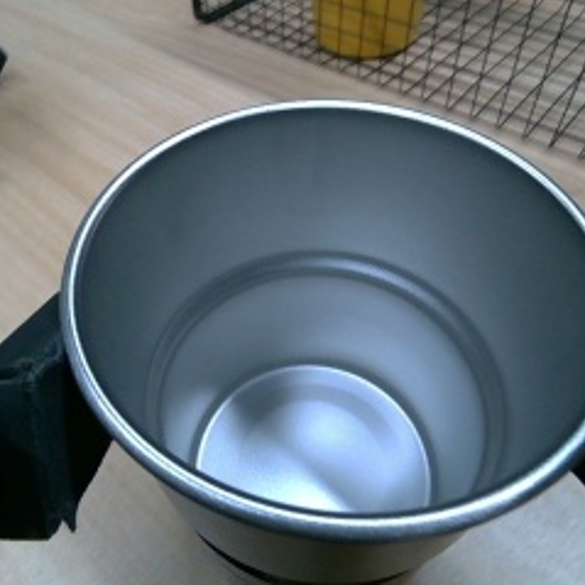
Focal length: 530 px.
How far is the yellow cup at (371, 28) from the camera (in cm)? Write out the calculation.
Physical size ≈ 5.5 cm
Edge pixels: (316, 28), (417, 28)
Size in the image = 417 − 316 = 101 px
Distance = focal length × physical size ÷ size in the image = 530 × 5.5 ÷ 101 = 28.9 cm
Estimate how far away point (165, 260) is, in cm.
9.2
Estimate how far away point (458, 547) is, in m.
0.136
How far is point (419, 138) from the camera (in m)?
0.092
